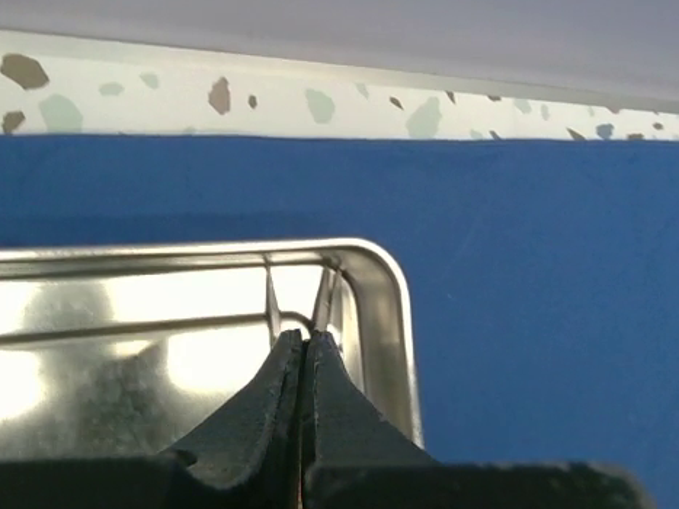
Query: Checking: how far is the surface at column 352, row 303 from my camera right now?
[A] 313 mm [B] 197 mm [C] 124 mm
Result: A
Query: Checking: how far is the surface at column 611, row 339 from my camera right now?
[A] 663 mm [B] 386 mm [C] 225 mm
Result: B
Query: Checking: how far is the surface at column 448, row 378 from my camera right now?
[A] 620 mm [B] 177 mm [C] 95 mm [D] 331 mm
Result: D
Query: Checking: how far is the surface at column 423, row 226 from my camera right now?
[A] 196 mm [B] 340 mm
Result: B
